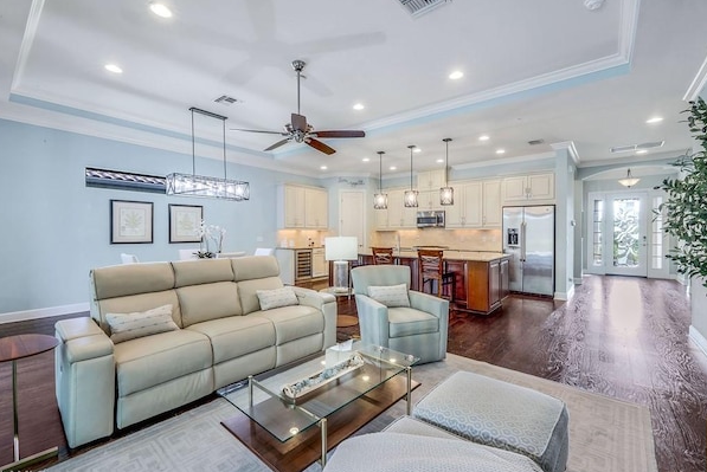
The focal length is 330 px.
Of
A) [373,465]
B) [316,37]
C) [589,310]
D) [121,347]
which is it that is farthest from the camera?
[589,310]

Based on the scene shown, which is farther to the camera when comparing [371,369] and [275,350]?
[275,350]

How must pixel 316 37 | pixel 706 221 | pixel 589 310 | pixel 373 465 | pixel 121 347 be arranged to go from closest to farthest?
pixel 373 465, pixel 706 221, pixel 121 347, pixel 316 37, pixel 589 310

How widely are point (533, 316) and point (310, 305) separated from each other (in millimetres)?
3594

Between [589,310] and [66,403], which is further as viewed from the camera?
[589,310]

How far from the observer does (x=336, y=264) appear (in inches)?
181

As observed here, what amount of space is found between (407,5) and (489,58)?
3.98 ft

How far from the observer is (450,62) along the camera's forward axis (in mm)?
3340

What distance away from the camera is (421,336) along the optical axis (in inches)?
125

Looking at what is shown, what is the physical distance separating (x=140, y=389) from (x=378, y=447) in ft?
5.94

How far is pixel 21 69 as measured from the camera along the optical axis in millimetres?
3446

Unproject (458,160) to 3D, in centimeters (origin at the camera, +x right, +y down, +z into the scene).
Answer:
(234, -169, 735)

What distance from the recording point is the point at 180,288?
303 centimetres

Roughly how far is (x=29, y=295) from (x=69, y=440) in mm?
3817

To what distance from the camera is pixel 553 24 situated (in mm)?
2764

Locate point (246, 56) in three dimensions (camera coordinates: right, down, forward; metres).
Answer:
(-1.06, -1.78, 3.21)

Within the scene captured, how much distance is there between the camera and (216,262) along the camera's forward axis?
3.35 m

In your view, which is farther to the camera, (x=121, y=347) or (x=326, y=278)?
(x=326, y=278)

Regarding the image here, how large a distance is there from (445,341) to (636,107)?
384cm

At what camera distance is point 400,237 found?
902 cm

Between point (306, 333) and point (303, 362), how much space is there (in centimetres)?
82

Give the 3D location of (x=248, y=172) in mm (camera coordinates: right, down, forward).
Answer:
(-2337, -1410, 7131)

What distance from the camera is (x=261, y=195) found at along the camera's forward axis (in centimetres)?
738
